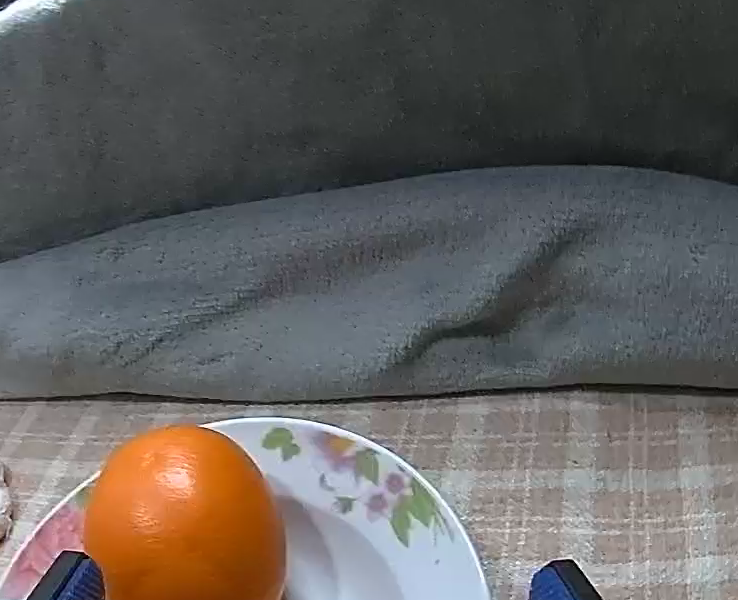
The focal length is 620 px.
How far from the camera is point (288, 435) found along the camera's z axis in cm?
21.8

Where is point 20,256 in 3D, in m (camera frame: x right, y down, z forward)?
(-0.199, -0.031, 0.316)

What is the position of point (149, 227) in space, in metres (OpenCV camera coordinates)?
(-0.106, -0.038, 0.289)

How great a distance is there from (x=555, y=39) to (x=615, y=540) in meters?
0.185

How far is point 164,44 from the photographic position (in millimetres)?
241

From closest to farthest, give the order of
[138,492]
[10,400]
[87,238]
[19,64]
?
[138,492] → [19,64] → [87,238] → [10,400]

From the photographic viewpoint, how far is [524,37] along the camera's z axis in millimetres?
218

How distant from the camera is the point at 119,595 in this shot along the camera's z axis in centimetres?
15.3

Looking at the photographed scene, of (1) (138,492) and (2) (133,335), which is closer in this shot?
(1) (138,492)

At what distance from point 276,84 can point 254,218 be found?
0.061 metres

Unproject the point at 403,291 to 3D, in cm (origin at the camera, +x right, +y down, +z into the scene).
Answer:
(1.4, -0.4, 25.4)

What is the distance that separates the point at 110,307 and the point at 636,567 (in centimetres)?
25.6

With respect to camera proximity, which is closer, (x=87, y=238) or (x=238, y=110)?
(x=238, y=110)

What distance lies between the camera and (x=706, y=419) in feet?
0.722

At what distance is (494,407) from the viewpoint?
250 mm

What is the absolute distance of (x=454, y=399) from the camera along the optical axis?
0.845ft

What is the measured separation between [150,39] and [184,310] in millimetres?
126

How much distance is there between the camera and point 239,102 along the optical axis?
0.255 meters

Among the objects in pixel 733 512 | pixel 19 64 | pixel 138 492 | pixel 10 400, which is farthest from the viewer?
pixel 10 400

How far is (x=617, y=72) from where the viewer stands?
218mm

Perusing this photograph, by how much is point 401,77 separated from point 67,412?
244mm

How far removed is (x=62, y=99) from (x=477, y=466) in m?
0.252

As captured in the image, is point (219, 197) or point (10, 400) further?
point (10, 400)
